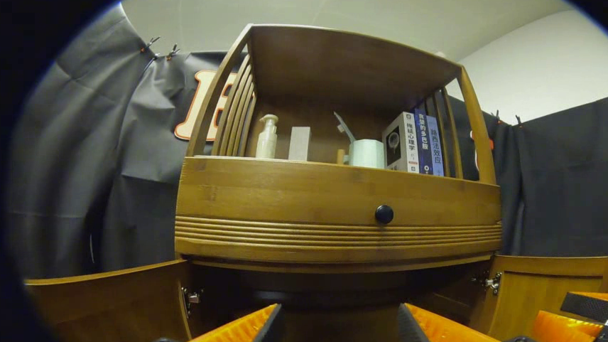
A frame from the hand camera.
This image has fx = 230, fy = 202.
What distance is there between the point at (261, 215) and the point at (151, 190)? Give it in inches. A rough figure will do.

The vector from the point at (261, 215) to the point at (151, 190) has a length of 21 inches.

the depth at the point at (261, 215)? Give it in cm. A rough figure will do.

The distance from the camera to the point at (261, 215) is 28 centimeters.

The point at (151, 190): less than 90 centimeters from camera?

yes

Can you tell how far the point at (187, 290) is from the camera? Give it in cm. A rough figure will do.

Seen from the camera, the point at (187, 290) lies at a depth of 25 centimeters.

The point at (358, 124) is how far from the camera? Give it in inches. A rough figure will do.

Seen from the camera, the point at (358, 124) lies at a depth of 30 inches.

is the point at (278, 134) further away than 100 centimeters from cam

no

